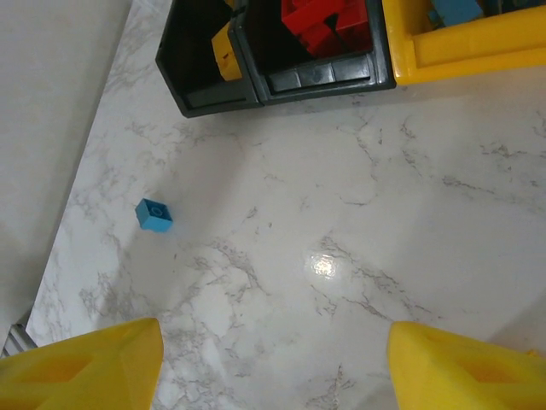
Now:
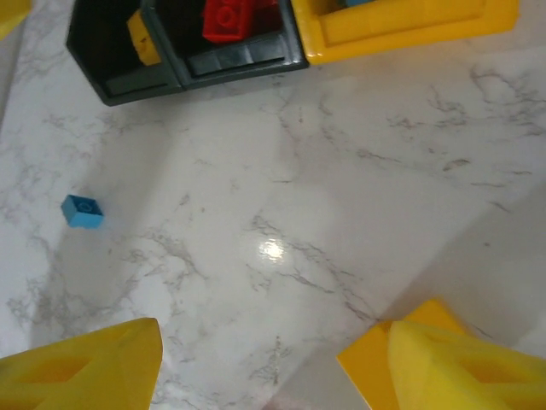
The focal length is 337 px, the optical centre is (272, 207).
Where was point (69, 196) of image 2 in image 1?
[143, 200]
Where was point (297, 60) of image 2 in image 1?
[382, 80]
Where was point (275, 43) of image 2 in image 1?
[361, 63]
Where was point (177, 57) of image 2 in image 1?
[259, 74]
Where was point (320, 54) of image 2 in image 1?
[410, 74]
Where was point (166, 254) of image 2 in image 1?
[230, 266]
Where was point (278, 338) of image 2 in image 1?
[340, 368]
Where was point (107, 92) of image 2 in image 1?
[186, 104]
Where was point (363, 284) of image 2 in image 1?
[441, 323]
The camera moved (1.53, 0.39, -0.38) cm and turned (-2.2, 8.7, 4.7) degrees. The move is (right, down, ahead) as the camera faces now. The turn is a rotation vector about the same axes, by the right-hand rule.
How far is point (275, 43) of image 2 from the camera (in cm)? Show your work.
Match in image 1: (361, 63)
Lens distortion: small
Corrected for the turn = (361, 63) rotated by (2.2, -8.7, -4.7) degrees = (297, 47)
Disparity in x = 297 - 275 = 22 px
Pixels from centre = 297 - 272 = 25 px
Depth = (focal length · move right - pixels from centre · move ahead) / disparity = (337 · 1.53 - 25 · (-0.38)) / 22 = (515.61 - (-9.5)) / 22 = 525.11 / 22 = 23.9 cm
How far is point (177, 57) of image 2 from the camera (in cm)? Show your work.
Match in image 1: (259, 74)
Lens distortion: small
Corrected for the turn = (259, 74) rotated by (2.2, -8.7, -4.7) degrees = (195, 60)
Disparity in x = 195 - 177 = 18 px
Pixels from centre = 195 - 272 = -77 px
Depth = (focal length · move right - pixels from centre · move ahead) / disparity = (337 · 1.53 - (-77) · (-0.38)) / 18 = (515.61 - 29.26) / 18 = 486.35 / 18 = 27.0 cm
